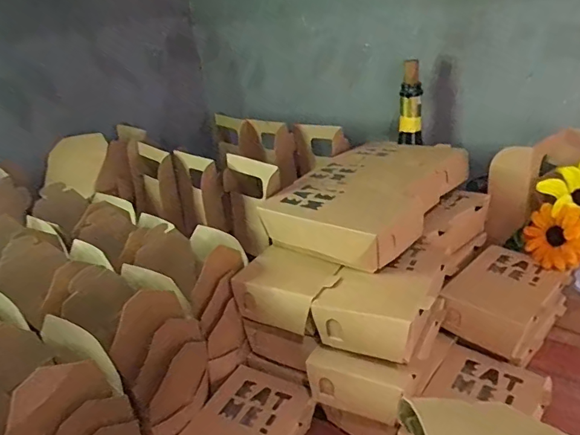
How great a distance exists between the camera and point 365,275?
0.449m

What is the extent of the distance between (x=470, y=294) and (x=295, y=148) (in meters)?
0.383

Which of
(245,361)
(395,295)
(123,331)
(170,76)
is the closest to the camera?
(123,331)

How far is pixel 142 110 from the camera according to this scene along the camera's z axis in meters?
0.935

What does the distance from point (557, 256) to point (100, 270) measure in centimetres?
48.5

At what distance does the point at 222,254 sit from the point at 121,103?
51.9 cm

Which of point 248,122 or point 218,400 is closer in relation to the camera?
point 218,400

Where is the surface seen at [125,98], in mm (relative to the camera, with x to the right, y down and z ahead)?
(-298, -216, 864)

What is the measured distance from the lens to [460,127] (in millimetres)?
690

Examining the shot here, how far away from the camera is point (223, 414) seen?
44.7cm

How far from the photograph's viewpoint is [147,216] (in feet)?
1.983

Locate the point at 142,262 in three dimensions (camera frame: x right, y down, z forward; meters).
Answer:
(-0.148, 0.045, 0.475)

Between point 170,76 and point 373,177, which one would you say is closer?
point 373,177

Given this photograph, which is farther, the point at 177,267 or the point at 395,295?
the point at 177,267

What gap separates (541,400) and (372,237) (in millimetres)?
217

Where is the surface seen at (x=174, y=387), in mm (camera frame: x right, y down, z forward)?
(-101, 148, 413)

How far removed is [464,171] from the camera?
2.039ft

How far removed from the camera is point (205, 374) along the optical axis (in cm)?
46.7

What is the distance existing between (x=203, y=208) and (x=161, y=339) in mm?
262

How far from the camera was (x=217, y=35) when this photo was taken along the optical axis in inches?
39.79

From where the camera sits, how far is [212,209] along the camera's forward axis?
63.4 cm

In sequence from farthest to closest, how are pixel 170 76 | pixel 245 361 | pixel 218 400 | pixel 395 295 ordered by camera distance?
pixel 170 76 → pixel 245 361 → pixel 218 400 → pixel 395 295

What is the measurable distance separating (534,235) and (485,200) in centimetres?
7.0
